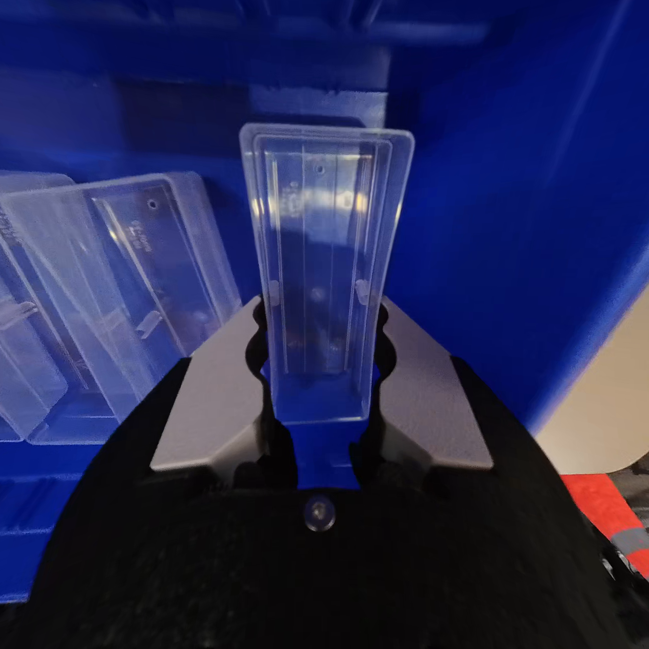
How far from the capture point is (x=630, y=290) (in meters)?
0.052

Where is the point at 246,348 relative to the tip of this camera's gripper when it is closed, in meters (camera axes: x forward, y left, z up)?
(-0.057, 0.026, -0.023)

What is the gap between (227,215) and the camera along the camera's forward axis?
0.135 meters

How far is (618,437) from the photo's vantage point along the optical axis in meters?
0.264

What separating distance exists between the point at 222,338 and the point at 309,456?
0.372ft

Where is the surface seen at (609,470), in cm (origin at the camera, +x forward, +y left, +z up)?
(29.7, -31.2, -15.9)

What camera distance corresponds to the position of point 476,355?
0.093 metres

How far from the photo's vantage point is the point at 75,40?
0.081 metres

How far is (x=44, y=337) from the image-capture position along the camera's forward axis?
0.161 metres

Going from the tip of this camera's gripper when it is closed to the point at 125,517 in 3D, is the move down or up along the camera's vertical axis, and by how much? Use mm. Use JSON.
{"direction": "down", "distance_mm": 52}

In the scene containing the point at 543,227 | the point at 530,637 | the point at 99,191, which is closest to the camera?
the point at 530,637

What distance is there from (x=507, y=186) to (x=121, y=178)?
149mm

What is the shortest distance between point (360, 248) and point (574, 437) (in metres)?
0.298

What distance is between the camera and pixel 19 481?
0.159 m

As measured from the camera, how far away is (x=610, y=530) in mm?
1022

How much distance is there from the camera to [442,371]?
8.6cm

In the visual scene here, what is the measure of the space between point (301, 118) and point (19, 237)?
0.479 ft

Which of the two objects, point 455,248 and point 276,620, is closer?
point 276,620

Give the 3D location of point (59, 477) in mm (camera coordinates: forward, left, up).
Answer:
(161, 156, -90)

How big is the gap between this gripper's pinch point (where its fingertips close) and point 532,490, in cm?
11.7

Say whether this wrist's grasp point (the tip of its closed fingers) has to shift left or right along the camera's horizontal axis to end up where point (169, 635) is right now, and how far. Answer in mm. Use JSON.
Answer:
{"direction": "left", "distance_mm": 20}

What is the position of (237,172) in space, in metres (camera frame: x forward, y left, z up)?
(0.125, 0.040, 0.070)

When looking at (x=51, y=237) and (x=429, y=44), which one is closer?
(x=429, y=44)

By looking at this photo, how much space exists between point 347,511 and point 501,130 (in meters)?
0.103

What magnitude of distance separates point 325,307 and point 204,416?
3.09 inches

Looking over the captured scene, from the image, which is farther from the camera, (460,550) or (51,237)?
(51,237)

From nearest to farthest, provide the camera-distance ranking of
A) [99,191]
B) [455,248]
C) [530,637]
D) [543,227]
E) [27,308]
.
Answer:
[530,637], [543,227], [455,248], [99,191], [27,308]
